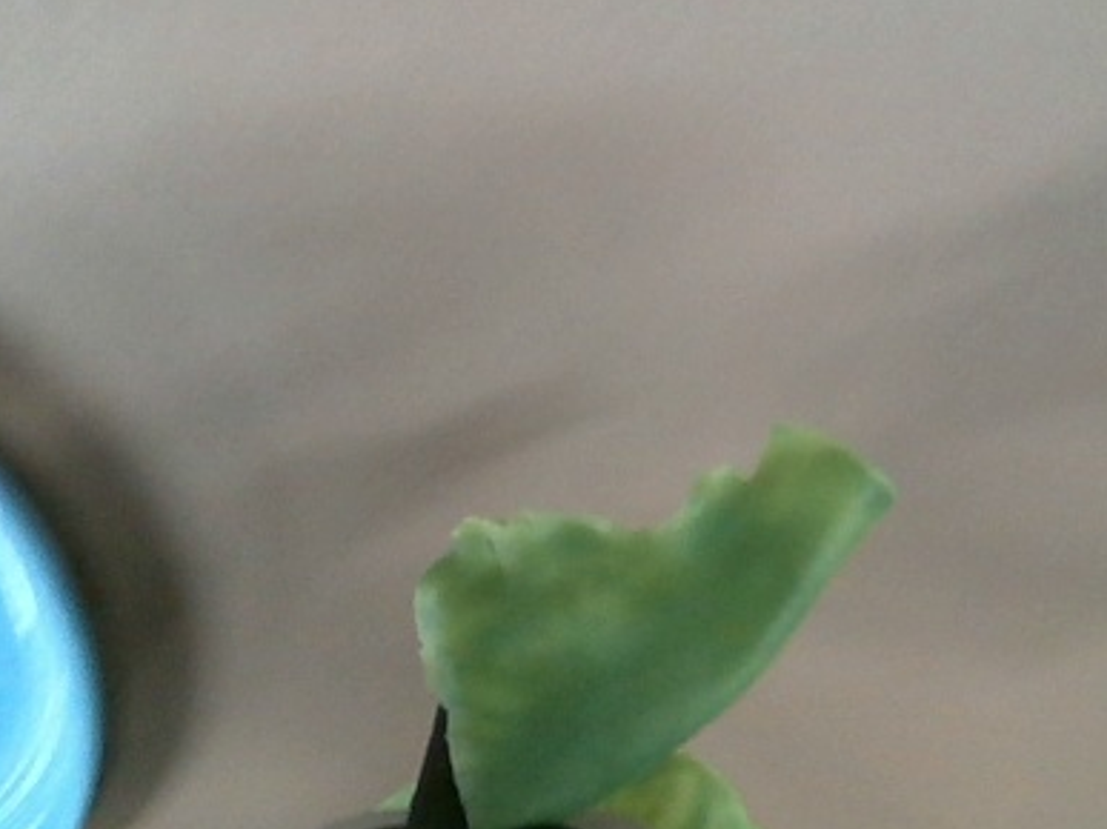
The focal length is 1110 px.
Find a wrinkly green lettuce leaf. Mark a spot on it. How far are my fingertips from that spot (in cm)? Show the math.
Where the fingertips would meet: at (497, 756), depth ≈ 16.4 cm
Wrinkly green lettuce leaf: at (584, 641), depth ≈ 13.0 cm
Forward = object depth − fingertip depth = 13.0 − 16.4 = -3.4 cm
Right of the fingertips ≈ 1.3 cm
Down from the fingertips ≈ -2.6 cm
Distance = √(forward² + right² + down²) = √((-3.4)² + 1.3² + (-2.6)²) = 4.5 cm
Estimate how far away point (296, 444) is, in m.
0.266
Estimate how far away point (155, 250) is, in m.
0.250
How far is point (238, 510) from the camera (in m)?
0.273
